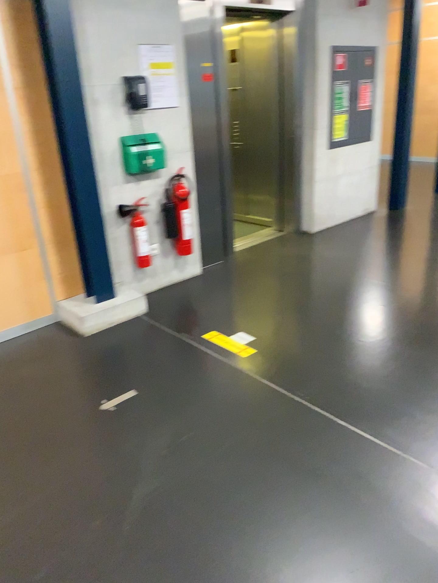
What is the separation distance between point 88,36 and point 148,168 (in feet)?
3.11

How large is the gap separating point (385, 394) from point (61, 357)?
6.24 ft

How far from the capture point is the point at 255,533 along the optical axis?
1.72 metres

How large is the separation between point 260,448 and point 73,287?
1.92 meters

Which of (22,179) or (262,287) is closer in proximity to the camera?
(22,179)

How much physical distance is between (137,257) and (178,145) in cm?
94

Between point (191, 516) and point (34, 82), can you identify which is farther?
point (34, 82)

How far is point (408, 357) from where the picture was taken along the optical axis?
2.75 metres

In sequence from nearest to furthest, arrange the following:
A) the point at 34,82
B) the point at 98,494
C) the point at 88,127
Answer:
the point at 98,494, the point at 34,82, the point at 88,127

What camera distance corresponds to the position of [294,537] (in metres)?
1.69

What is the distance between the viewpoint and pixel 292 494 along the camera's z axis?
6.14ft

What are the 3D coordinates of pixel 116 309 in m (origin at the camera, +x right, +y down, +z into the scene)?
(-0.72, 0.17, 3.41)

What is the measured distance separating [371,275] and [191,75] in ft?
7.06

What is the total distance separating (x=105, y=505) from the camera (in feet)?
6.17

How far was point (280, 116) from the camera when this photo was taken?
495 cm

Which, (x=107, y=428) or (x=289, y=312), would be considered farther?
(x=289, y=312)

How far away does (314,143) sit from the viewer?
193 inches

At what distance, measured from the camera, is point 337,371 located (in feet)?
8.74

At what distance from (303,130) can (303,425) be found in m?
3.40

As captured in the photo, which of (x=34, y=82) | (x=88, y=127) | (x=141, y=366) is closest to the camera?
(x=141, y=366)

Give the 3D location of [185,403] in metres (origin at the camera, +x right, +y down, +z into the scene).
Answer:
(-0.17, 0.61, 2.48)

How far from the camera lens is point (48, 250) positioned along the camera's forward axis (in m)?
3.32

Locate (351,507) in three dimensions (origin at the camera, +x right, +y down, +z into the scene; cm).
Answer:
(49, 83, 179)
